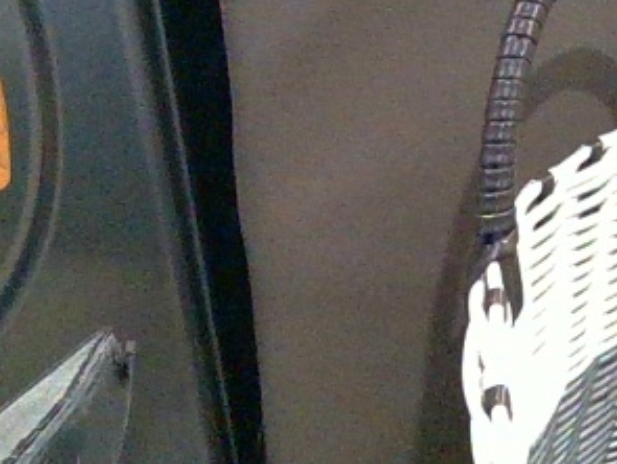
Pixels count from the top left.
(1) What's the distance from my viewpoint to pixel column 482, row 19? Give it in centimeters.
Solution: 31.8 cm
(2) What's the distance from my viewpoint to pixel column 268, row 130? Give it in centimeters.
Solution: 36.5 cm
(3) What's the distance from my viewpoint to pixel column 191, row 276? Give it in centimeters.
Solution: 39.2 cm
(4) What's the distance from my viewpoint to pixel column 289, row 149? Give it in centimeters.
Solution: 36.8 cm
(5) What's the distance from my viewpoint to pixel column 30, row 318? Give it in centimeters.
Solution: 40.5 cm
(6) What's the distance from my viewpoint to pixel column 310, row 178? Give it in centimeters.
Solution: 37.4 cm
